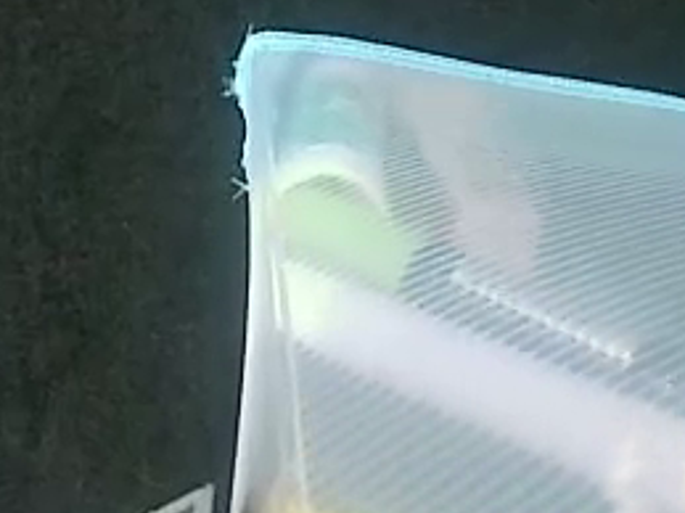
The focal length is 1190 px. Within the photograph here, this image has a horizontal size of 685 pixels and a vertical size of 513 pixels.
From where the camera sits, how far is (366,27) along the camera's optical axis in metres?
0.302

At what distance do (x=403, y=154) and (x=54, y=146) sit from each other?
3.73 inches

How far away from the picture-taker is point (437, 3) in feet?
0.985

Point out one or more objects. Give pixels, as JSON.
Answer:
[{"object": "pouch", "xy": [646, 400]}]

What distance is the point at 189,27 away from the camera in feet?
1.007

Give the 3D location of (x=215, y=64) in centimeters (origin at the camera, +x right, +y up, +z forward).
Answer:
(-3.2, 4.7, 30.6)

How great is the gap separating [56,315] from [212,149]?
0.057 m

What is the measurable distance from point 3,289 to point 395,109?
108 mm

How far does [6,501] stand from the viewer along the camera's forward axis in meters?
0.298

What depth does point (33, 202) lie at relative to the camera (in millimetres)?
305

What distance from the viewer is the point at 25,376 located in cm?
30.1

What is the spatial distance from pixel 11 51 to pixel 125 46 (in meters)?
0.028

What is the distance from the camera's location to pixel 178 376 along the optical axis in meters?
0.299

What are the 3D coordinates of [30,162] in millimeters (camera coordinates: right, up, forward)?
(-78, 23, 306)

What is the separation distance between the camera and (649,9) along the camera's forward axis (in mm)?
297
